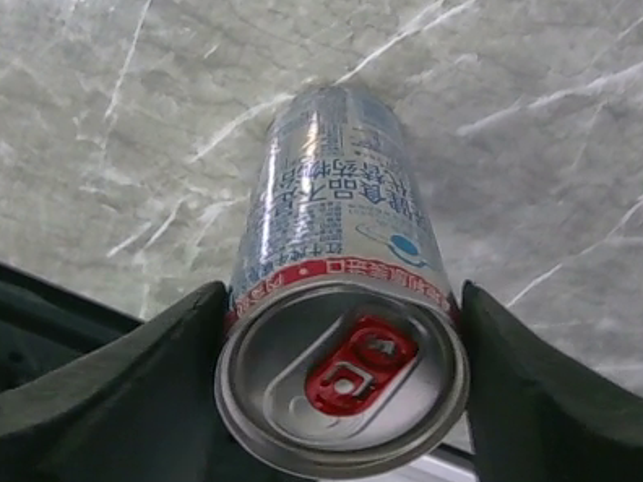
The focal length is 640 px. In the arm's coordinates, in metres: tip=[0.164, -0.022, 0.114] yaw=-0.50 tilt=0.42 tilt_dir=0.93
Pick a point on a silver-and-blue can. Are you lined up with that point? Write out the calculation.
Silver-and-blue can: at (343, 374)
Where the gripper would land: (341, 296)
Gap right in the image ≈ 0.000 m
Gap up in the image ≈ -0.001 m
Image right, in the arm's axes = (cos(yaw), sin(yaw)) = (cos(-0.50), sin(-0.50)) = (0.878, -0.479)
Image up, in the arm's axes = (-sin(yaw), cos(yaw)) = (0.479, 0.878)
Move = gap right × image right + gap up × image up = 0.000 × (0.878, -0.479) + (-0.001) × (0.479, 0.878) = (0.000, -0.001) m
New position = tip + move = (0.164, -0.022) + (0.000, -0.001) = (0.164, -0.023) m
Length of the move = √(0.000² + (-0.001)²) = 0.001 m
Lined up (within 0.02 m)? 0.001 < 0.02, so yes
